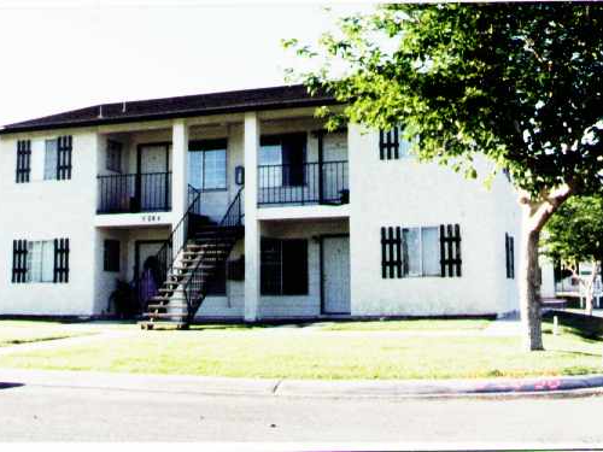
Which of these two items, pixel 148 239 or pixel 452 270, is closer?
pixel 452 270

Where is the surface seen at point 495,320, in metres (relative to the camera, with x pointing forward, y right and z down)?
(16.06, 4.51, 2.19)

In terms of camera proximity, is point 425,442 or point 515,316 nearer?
point 425,442

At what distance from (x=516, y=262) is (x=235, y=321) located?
29.0 feet

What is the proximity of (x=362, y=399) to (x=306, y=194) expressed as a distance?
12.0 metres

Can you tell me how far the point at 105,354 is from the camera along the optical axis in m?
11.2

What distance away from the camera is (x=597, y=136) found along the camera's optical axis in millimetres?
9527

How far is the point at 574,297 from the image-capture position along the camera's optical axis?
40.7 metres

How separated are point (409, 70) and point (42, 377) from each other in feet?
21.7

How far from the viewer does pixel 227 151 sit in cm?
2049

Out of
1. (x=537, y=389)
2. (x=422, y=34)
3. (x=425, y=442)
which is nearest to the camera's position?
(x=425, y=442)

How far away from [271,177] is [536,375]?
1254cm

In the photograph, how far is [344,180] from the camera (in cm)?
1906

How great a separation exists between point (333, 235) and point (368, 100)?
934cm

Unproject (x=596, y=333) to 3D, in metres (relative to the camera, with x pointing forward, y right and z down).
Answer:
(13.57, 5.83, 2.12)

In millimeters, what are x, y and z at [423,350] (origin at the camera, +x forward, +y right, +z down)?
(10772, 1910, 1938)

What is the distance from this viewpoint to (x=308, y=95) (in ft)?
61.7

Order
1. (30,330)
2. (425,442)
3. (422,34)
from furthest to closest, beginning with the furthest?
1. (30,330)
2. (422,34)
3. (425,442)

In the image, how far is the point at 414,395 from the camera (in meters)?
8.03

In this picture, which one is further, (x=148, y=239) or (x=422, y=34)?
(x=148, y=239)

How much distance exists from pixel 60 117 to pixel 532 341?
1709 centimetres

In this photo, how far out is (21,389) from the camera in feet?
29.4

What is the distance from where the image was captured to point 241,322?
1788 cm
